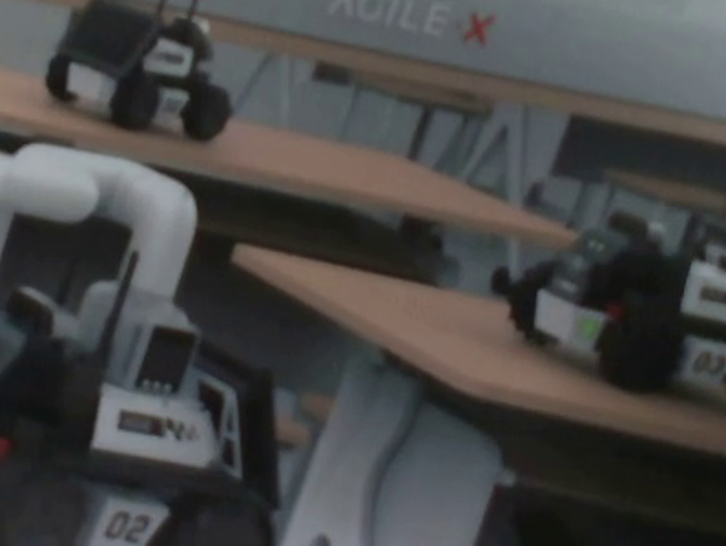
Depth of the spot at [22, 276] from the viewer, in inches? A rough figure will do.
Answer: The spot at [22, 276] sits about 6 in away.
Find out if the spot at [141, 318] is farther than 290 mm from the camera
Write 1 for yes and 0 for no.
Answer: 0
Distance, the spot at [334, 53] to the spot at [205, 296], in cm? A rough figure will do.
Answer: It's about 4 cm.
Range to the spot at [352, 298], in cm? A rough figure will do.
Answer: The depth is 15 cm.
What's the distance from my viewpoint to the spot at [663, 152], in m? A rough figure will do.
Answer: It's about 0.15 m away.
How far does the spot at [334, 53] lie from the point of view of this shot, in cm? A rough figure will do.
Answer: It's 16 cm away.
